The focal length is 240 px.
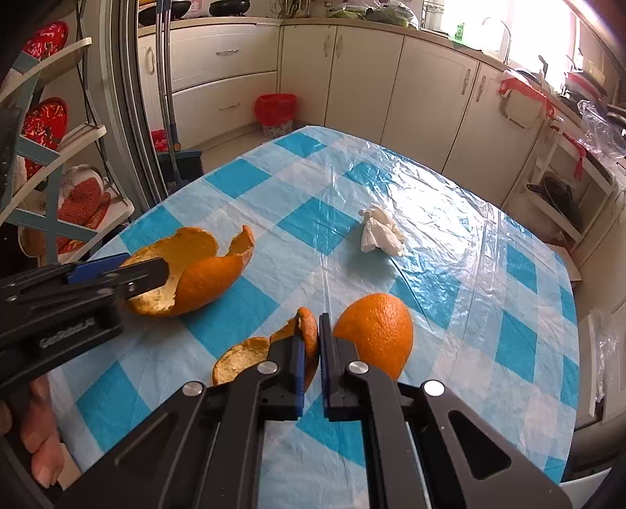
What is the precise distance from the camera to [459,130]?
85.2 centimetres

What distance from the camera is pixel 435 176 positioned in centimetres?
29.9

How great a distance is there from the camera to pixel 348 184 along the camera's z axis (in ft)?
0.850

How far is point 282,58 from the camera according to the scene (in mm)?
1069

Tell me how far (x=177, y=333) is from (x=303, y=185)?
0.188 m

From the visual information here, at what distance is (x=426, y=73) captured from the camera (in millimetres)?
760

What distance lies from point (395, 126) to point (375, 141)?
15.8 centimetres

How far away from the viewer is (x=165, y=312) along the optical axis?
12.9cm

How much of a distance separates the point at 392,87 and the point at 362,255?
3.836 feet

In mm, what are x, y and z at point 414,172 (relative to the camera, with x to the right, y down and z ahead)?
(140, -124, 296)

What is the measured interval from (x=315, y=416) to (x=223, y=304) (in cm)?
9.4

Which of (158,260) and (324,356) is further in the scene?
(158,260)

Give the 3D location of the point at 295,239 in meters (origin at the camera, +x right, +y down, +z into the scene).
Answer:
(-0.015, -0.019, 0.198)

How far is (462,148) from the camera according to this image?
898 mm

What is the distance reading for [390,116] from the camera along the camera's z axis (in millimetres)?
1025

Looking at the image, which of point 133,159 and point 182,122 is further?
point 182,122

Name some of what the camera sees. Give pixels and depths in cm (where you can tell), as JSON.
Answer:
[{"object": "crumpled white tissue", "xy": [382, 235], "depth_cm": 18.4}, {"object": "red-lined trash bin", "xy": [276, 110], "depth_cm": 114.1}, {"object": "smaller orange peel", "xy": [243, 356]}, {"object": "large cupped orange peel", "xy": [204, 274], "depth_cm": 13.0}]

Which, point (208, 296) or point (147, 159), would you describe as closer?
point (208, 296)
